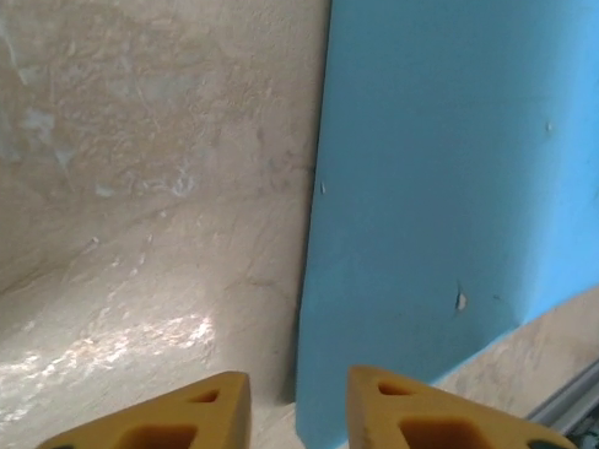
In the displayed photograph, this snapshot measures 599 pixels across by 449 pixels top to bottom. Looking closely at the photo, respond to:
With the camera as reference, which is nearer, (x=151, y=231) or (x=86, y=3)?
(x=86, y=3)

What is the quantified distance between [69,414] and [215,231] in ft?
0.194

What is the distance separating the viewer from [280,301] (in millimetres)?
160

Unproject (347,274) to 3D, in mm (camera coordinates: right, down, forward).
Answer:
(15, 15, 146)

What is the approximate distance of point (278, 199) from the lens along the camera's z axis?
0.150 m

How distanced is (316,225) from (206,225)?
3.8 centimetres

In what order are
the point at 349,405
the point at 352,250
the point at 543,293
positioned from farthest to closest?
the point at 352,250 → the point at 543,293 → the point at 349,405

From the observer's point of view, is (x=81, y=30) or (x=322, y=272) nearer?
(x=81, y=30)

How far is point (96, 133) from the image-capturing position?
0.356 ft

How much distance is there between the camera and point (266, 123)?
0.463 ft

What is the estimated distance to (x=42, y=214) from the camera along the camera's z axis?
0.104 m

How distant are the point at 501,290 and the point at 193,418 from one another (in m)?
0.074

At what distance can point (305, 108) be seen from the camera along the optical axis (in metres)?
0.150

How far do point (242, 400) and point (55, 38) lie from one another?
0.272 ft

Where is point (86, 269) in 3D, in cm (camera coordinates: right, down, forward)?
(-5.1, 1.1, 11.4)

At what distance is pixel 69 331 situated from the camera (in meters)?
0.114

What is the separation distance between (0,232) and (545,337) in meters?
0.361

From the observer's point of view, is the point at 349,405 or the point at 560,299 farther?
the point at 560,299

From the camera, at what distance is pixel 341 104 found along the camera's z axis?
144mm

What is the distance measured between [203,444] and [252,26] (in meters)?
0.107

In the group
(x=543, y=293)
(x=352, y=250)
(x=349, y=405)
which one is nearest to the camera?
(x=349, y=405)

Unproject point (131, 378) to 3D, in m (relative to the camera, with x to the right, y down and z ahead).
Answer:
(-0.045, 0.041, 0.128)

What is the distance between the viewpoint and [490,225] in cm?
11.1
